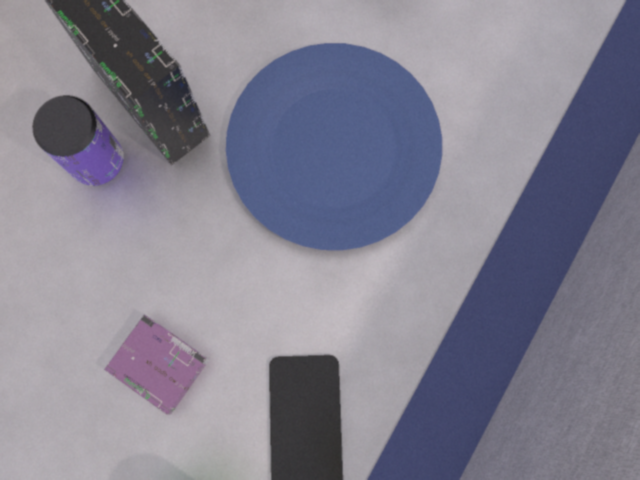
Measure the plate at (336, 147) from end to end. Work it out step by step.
Real span ~ 24.6 cm
Edges: (226, 147), (441, 147)
Apparent span = 441 - 226 = 215 px
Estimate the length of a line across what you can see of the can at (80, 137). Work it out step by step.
Real span ~ 6.1 cm
Edges: (57, 161), (100, 119)
Apparent span = sqrt((100 - 57)**2 + (161 - 119)**2) = 60 px
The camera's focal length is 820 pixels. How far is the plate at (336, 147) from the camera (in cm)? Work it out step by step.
Distance = focal length * real span / apparent span = 820 * 24.6 / 215 = 93.8 cm
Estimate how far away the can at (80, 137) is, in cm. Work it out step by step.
Distance = focal length * real span / apparent span = 820 * 6.1 / 60 = 83.4 cm
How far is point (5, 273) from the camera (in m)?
0.928
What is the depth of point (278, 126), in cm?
95.6
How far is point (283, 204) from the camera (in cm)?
93.1
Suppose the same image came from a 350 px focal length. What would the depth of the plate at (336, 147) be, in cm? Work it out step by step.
Distance = focal length * real span / apparent span = 350 * 24.6 / 215 = 40.0 cm
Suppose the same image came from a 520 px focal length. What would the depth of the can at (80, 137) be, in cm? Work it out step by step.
Distance = focal length * real span / apparent span = 520 * 6.1 / 60 = 52.9 cm
